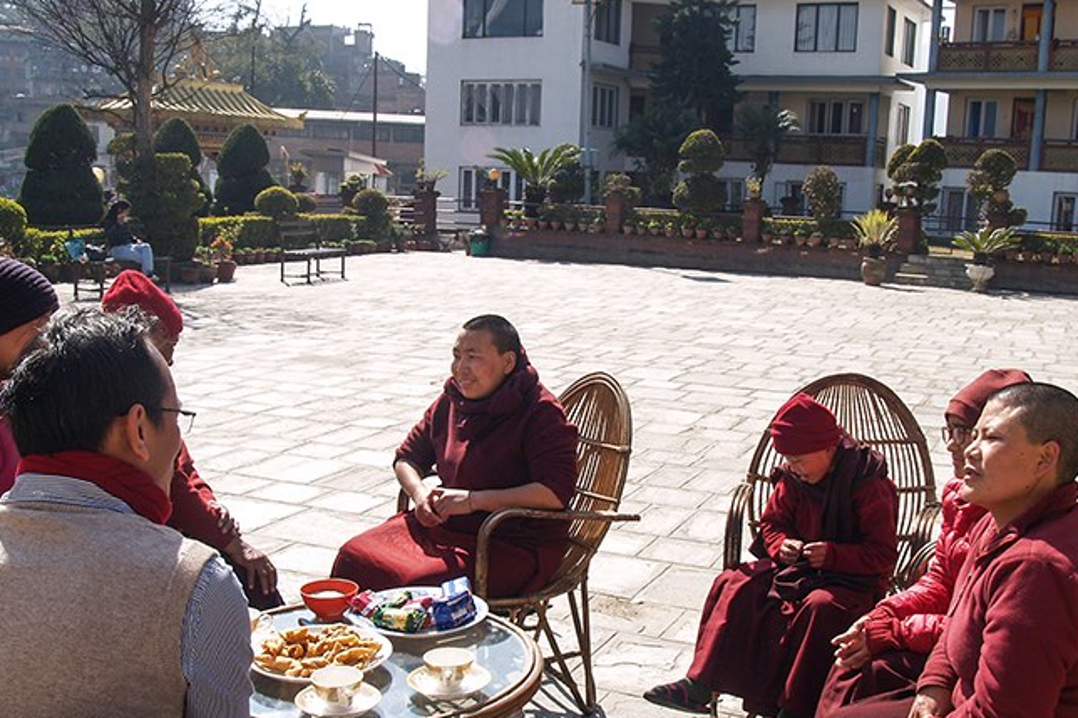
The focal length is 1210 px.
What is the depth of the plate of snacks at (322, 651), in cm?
291.6
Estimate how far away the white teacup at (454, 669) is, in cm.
277.0
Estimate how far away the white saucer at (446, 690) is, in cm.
275.6
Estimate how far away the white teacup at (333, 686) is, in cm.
264.3
